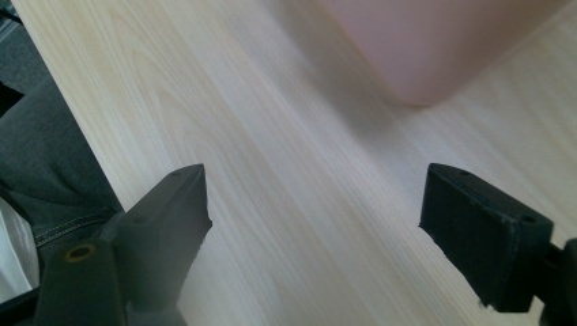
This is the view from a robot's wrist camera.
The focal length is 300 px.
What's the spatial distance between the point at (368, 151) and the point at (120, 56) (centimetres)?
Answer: 19.8cm
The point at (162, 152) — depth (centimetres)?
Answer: 21.3cm
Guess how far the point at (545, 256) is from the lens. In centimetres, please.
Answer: 6.4cm
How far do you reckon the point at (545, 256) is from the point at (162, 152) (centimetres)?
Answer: 21.1cm
